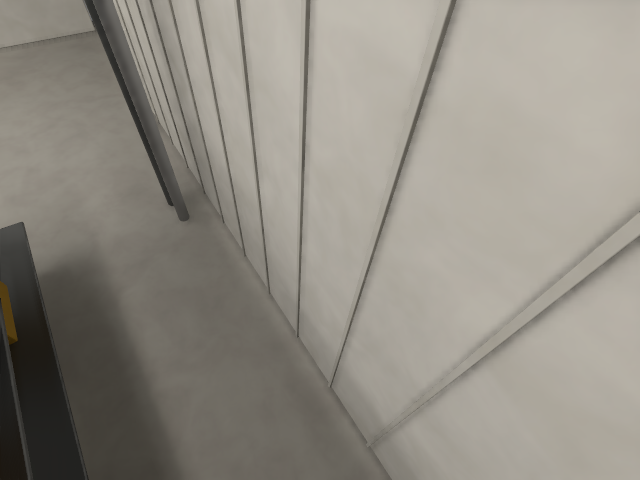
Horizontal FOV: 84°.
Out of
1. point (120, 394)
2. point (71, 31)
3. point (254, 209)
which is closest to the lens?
point (254, 209)

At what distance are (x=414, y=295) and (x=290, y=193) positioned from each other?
787 millimetres

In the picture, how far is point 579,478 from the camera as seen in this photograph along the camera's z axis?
853 mm

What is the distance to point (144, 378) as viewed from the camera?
2.56 metres

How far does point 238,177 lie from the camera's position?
2.31 m

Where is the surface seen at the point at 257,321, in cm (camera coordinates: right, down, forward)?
(-50.2, 65.5, 287.5)

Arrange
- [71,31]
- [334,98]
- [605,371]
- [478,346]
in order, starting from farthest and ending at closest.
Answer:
[71,31] > [334,98] > [478,346] > [605,371]

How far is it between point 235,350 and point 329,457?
39.06 inches

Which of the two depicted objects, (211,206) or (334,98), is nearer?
(334,98)

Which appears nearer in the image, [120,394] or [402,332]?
[402,332]

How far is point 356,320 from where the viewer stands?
5.355 ft

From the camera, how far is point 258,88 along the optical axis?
1460 millimetres

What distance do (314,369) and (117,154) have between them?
124.40 inches

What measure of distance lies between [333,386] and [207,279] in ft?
4.53

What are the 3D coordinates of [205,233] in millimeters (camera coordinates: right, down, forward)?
(-1077, -61, 3364)

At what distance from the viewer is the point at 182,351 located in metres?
2.70

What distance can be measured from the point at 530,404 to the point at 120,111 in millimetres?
5000

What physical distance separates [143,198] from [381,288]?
3.08 metres

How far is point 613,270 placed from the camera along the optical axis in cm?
58.4

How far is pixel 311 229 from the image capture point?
1625 mm

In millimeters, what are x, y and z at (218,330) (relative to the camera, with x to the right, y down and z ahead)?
(-798, 711, 2811)

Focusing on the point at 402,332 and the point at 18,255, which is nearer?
the point at 402,332

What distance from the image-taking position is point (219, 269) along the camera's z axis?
10.305 ft
